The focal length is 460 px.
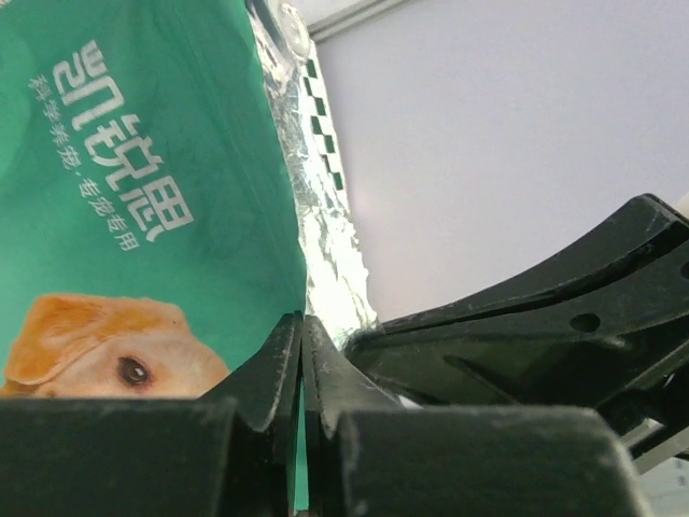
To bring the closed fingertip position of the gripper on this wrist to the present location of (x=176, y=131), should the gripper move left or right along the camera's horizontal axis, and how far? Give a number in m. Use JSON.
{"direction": "left", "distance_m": 0.034}

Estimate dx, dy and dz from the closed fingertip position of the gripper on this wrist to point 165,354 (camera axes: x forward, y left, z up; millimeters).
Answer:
(2, 46, -12)

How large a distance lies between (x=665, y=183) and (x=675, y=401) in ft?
2.35

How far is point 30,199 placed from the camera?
5.57 inches

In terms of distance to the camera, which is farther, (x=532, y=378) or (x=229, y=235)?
(x=532, y=378)

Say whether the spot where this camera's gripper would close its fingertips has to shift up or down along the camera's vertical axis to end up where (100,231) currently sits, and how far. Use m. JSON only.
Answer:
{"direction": "up", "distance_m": 0.029}

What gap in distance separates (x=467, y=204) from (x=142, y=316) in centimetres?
79.1

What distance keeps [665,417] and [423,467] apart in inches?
6.52

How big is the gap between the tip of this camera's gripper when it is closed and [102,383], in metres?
0.07

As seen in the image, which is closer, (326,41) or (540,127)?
(540,127)

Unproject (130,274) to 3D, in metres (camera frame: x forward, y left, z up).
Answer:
(0.146, 0.070, -0.005)

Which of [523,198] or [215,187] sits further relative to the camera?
[523,198]

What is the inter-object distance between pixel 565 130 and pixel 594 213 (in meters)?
0.14

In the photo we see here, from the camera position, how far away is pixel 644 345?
153mm

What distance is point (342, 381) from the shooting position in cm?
8.9

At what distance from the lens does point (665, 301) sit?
0.14 metres

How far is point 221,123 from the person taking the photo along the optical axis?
0.12 m

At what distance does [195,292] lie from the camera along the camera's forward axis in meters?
0.14

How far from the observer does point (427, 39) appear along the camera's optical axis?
2.836 feet

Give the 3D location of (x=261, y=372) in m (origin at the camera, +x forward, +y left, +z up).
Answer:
(0.092, 0.017, -0.023)

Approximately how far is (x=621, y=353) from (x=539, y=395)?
0.03m

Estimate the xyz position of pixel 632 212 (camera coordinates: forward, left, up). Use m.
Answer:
(0.171, -0.101, 0.016)

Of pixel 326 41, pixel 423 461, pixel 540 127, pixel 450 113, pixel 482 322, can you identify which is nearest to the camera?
pixel 423 461

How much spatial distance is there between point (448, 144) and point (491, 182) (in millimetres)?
105

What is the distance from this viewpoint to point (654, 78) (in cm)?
73.2

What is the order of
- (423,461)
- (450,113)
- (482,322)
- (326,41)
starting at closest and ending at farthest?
1. (423,461)
2. (482,322)
3. (450,113)
4. (326,41)

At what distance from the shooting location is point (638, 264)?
15.9cm
